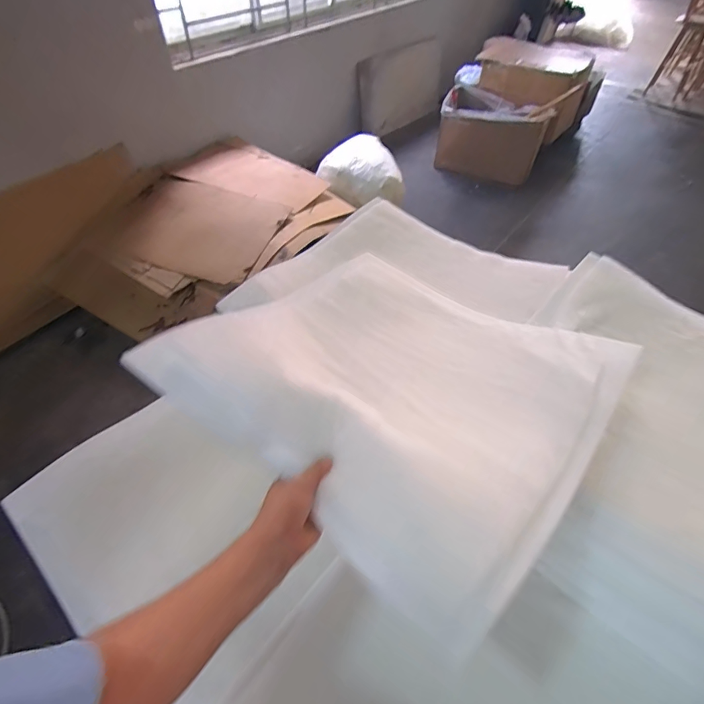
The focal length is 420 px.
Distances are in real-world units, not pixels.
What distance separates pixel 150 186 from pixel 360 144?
4.212 ft

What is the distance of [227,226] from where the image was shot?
212.6 centimetres

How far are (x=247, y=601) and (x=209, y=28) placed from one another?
8.836ft

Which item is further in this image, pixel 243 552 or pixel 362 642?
pixel 362 642

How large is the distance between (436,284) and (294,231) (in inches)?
53.52

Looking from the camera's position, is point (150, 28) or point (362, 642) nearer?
point (362, 642)

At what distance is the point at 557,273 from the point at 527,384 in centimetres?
43.0

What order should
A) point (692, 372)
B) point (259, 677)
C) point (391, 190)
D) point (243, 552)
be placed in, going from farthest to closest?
point (391, 190), point (692, 372), point (259, 677), point (243, 552)

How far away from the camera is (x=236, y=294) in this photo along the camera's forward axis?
0.868m

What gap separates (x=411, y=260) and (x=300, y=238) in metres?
1.259

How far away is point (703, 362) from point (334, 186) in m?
2.317

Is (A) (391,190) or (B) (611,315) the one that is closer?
(B) (611,315)

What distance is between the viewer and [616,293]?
0.855m

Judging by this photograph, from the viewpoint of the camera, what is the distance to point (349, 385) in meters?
0.651

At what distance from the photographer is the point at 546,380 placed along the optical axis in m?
0.639

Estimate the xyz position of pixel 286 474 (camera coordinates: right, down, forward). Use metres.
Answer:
(-0.089, 0.167, 0.575)

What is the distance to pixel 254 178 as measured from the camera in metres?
2.459

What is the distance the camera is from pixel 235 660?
0.584 m

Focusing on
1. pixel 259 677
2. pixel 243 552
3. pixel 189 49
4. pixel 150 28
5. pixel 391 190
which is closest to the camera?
pixel 243 552

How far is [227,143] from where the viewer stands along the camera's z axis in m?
2.412

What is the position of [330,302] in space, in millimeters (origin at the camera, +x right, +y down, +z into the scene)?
(-41, -95, 809)

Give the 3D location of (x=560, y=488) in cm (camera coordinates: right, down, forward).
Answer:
(24.5, 16.0, 49.2)

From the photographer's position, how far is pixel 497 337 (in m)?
0.742
